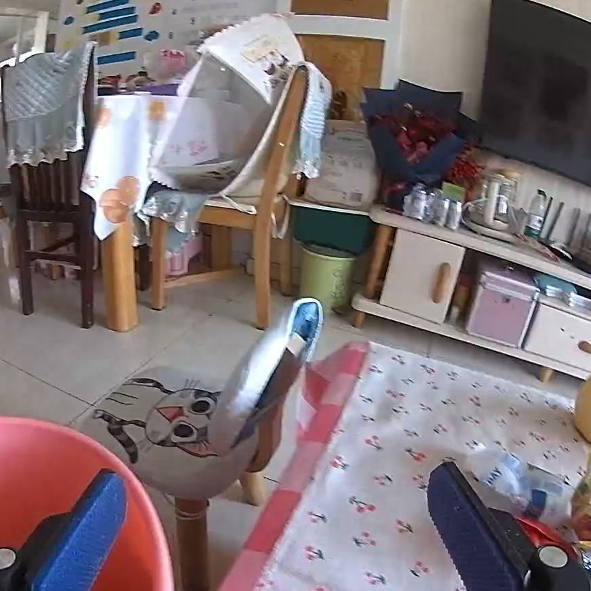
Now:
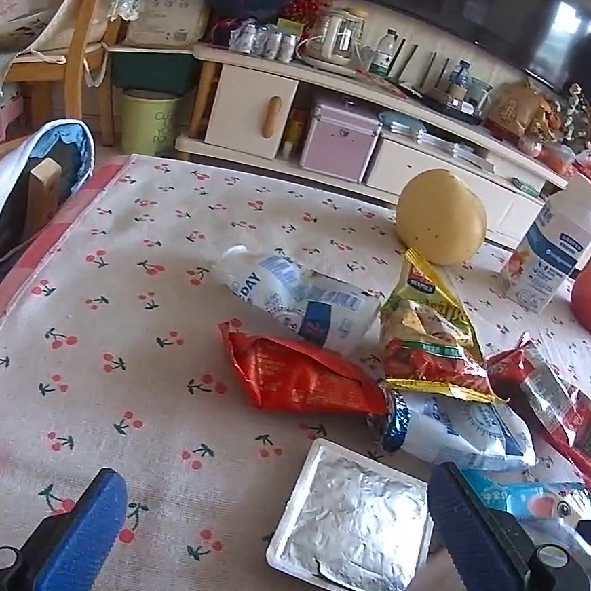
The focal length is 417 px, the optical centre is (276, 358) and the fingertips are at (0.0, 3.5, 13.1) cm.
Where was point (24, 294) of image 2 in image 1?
[325, 465]
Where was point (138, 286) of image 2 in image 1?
[410, 469]
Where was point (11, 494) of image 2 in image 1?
out of view
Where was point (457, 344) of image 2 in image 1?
out of view
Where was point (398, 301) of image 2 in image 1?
[585, 487]
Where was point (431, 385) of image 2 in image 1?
out of view
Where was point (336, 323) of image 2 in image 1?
[549, 505]
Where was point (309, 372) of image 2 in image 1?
[536, 541]
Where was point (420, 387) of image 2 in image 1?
out of view
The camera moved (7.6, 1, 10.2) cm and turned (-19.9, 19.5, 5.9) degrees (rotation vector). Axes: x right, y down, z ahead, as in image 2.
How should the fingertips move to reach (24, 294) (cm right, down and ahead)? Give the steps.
In image 1: (325, 465)
Lens distortion: too large to triangulate
Estimated depth ~ 20.1 cm
Right of the camera ~ -14.1 cm
Down from the camera ~ -3.6 cm
Offset = (right, down, depth) - fingertips = (-14.1, -3.6, 20.1) - (0.0, 3.5, 13.1) = (-14.1, -7.1, 7.0) cm
Would closing now pinch that exact spot? no
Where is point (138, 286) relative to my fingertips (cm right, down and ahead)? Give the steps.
In image 1: (410, 469)
Lens distortion: too large to triangulate
Estimated depth ~ 22.7 cm
Right of the camera ~ -7.9 cm
Down from the camera ~ -4.1 cm
Offset = (right, down, depth) - fingertips = (-7.9, -4.1, 22.7) - (0.0, 3.5, 13.1) = (-7.9, -7.6, 9.6) cm
Would closing now pinch that exact spot? no
